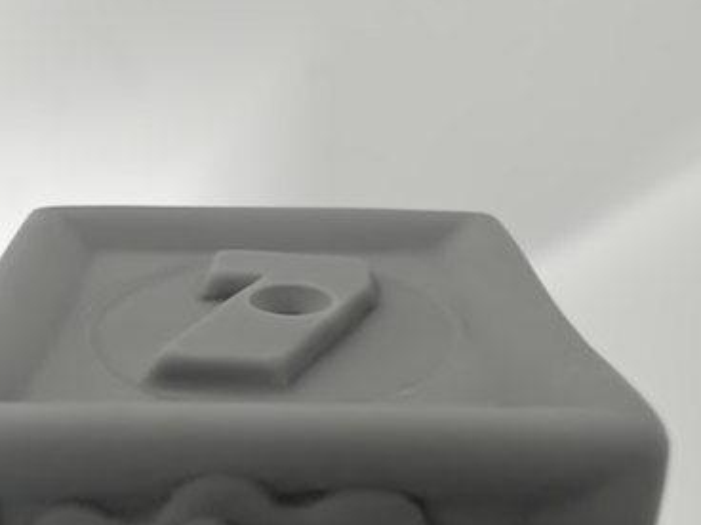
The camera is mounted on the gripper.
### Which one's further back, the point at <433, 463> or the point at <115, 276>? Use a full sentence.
Seen from the camera, of the point at <433, 463> and the point at <115, 276> the further one is the point at <115, 276>.

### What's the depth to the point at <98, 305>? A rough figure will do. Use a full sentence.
The point at <98, 305> is at a depth of 9 cm.

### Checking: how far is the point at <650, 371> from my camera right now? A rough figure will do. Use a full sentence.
Seen from the camera, the point at <650, 371> lies at a depth of 19 cm.

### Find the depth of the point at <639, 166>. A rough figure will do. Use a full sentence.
The point at <639, 166> lies at roughly 18 cm from the camera.

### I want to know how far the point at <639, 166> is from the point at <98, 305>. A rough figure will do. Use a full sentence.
The Euclidean distance from the point at <639, 166> to the point at <98, 305> measures 12 cm.

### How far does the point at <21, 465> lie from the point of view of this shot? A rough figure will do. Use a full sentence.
The range from the camera to the point at <21, 465> is 7 cm.

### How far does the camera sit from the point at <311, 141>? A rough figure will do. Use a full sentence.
The distance from the camera to the point at <311, 141> is 18 cm.

